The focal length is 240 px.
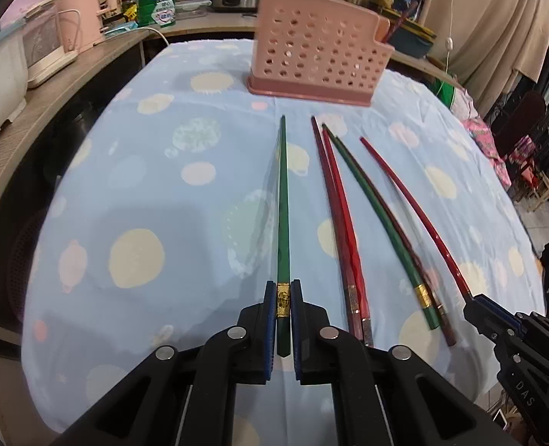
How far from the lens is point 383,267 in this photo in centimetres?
16.8

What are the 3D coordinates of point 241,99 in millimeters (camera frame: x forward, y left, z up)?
(260, 42, 152)

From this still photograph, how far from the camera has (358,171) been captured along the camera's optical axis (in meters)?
0.22

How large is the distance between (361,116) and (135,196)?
283 millimetres

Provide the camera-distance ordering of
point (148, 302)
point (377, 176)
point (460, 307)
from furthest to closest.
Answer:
point (377, 176) > point (460, 307) > point (148, 302)

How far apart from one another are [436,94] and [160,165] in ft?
3.52

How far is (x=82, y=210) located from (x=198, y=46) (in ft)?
1.36

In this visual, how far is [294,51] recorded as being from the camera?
0.22 m

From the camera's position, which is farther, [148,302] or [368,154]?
[368,154]

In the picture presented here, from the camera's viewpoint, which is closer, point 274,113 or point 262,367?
point 262,367

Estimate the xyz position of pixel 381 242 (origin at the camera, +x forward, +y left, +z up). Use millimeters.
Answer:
(180, -88, -16)

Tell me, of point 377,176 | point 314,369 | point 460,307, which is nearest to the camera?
point 314,369

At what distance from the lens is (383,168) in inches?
8.92

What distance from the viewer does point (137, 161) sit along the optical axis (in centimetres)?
19.2

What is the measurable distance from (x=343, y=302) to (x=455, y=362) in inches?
4.90

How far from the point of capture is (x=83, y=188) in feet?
0.56

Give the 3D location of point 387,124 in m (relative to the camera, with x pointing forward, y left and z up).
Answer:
(0.278, -0.155, 0.137)

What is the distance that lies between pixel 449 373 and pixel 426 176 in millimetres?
217

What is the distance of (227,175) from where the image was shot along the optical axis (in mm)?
196

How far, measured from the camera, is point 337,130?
250 mm

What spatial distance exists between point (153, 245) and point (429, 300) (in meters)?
0.22

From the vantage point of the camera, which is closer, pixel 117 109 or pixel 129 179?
pixel 129 179

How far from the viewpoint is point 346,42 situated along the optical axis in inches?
8.38
